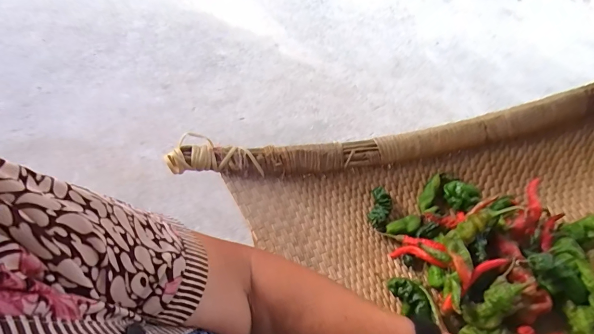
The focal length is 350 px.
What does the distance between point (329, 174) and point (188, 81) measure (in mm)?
1024

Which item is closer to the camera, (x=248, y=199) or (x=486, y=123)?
(x=248, y=199)

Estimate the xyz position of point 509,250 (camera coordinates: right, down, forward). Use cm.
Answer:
(26.0, 10.2, 42.2)

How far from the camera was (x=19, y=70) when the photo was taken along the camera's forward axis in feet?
4.24

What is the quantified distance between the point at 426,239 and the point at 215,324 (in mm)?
309

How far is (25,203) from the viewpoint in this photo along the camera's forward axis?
0.546 ft

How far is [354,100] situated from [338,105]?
0.245ft

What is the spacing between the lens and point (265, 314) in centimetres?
28.0

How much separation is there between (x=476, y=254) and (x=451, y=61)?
1.58 m

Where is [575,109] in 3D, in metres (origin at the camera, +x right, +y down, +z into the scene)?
(0.410, -0.085, 0.509)

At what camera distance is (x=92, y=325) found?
17.1 centimetres

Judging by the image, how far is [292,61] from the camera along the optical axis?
155.2 cm

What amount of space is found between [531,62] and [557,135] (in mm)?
1566

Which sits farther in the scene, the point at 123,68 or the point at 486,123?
the point at 123,68

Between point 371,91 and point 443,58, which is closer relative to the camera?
point 371,91

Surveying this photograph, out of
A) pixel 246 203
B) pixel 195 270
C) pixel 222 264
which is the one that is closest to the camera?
pixel 195 270

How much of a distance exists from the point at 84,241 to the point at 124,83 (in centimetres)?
128.0

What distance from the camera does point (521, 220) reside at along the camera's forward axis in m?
0.43

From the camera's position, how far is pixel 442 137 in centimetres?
50.5

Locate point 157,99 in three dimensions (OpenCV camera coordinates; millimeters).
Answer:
(-503, -244, 1264)

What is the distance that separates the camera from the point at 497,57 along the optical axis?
1.80m

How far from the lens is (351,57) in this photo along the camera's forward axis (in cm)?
166.8

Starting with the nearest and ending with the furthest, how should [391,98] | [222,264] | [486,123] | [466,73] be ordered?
[222,264], [486,123], [391,98], [466,73]
